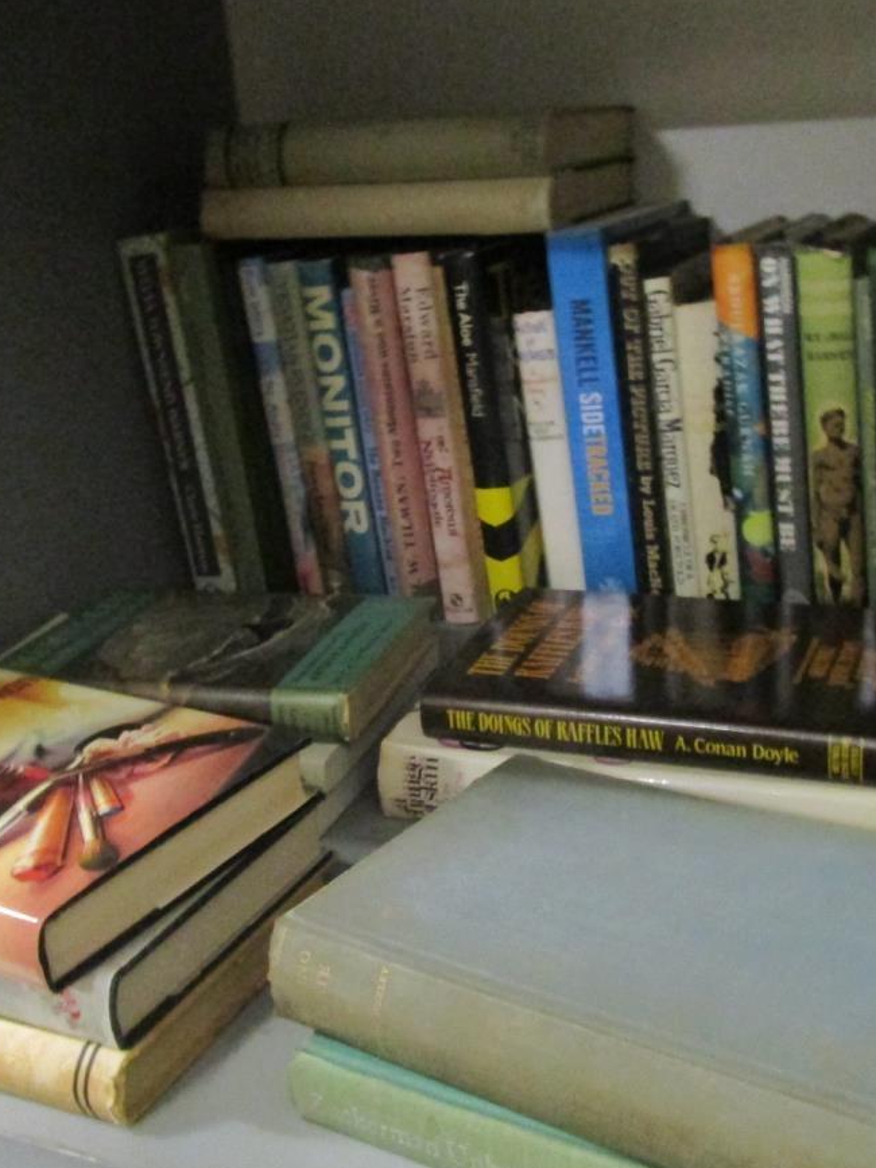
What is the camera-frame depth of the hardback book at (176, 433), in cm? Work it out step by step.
Opposite edges: (142, 235), (212, 591)
Actual span parallel to the image plane ≈ 24.6 cm
Span in pixels = √((212 − 142)² + (591 − 235)²) = 363 px
Focal length ≈ 1470 px
Depth = focal length × actual span ÷ span in pixels = 1470 × 24.6 ÷ 363 = 99.6 cm
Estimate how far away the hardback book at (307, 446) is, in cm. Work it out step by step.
Opposite edges: (279, 261), (338, 591)
Actual span parallel to the image plane ≈ 21.8 cm
Span in pixels = √((338 − 279)² + (591 − 261)²) = 335 px
Depth = focal length × actual span ÷ span in pixels = 1470 × 21.8 ÷ 335 = 95.7 cm
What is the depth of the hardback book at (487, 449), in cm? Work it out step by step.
Opposite edges: (470, 243), (523, 592)
Actual span parallel to the image plane ≈ 21.6 cm
Span in pixels = √((523 − 470)² + (592 − 243)²) = 353 px
Depth = focal length × actual span ÷ span in pixels = 1470 × 21.6 ÷ 353 = 89.9 cm
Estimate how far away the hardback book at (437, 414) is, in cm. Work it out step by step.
Opposite edges: (413, 252), (472, 625)
Actual span parallel to the image plane ≈ 23.5 cm
Span in pixels = √((472 − 413)² + (625 − 252)²) = 378 px
Depth = focal length × actual span ÷ span in pixels = 1470 × 23.5 ÷ 378 = 91.4 cm
